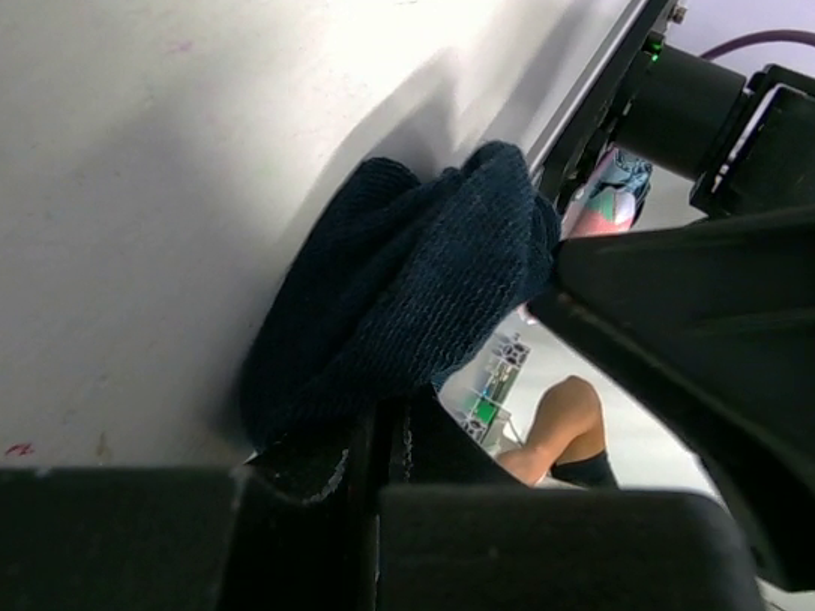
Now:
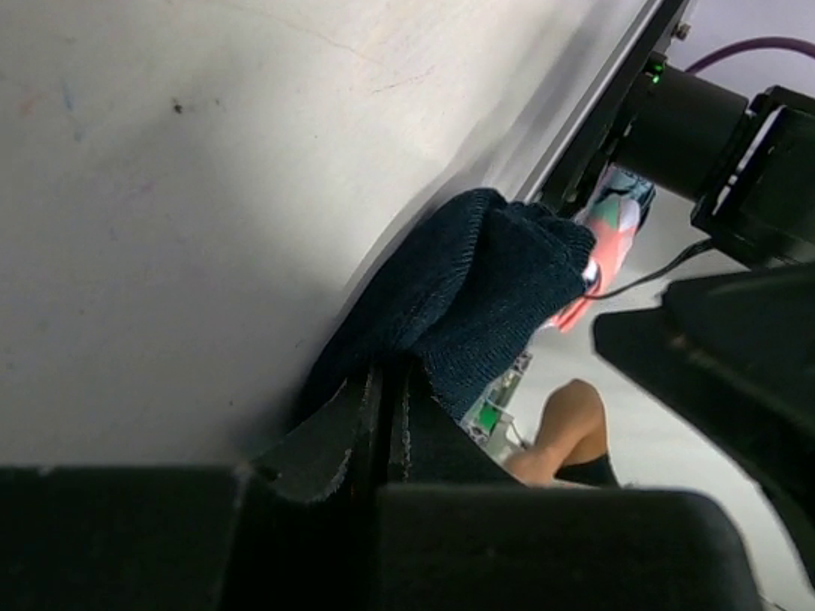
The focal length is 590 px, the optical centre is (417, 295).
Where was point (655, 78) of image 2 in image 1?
[653, 57]
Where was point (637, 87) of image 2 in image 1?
[636, 66]
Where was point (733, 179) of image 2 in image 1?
[732, 156]
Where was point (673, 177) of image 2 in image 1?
[672, 155]
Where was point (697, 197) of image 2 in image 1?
[696, 175]
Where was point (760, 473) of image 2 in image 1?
moved
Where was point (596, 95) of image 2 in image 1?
[596, 71]
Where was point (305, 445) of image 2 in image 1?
on the gripper
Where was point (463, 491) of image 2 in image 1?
on the gripper
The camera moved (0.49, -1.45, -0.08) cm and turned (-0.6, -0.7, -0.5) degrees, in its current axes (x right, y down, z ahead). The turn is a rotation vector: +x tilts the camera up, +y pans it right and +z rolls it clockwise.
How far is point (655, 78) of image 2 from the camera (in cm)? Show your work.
Same point in image 1: (653, 57)
Lens distortion: small
Corrected for the turn = (653, 57) rotated by (0.6, 0.7, 0.5) degrees = (665, 51)
Parallax in y = 51 - 78 = -27 px
Pixels from centre = 51 - 295 = -244 px
Depth = (focal length × move down - pixels from centre × move ahead) / parallax = (590 × (-1.45) - (-244) × (-0.08)) / (-27) = (-855.5 - 19.52) / (-27) = -875.02 / (-27) = 32.4 cm
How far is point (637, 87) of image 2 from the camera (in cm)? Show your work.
Same point in image 1: (636, 66)
Lens distortion: small
Corrected for the turn = (636, 66) rotated by (0.6, 0.7, 0.5) degrees = (647, 60)
Parallax in y = 60 - 87 = -27 px
Pixels from centre = 60 - 295 = -235 px
Depth = (focal length × move down - pixels from centre × move ahead) / parallax = (590 × (-1.45) - (-235) × (-0.08)) / (-27) = (-855.5 - 18.8) / (-27) = -874.3 / (-27) = 32.4 cm
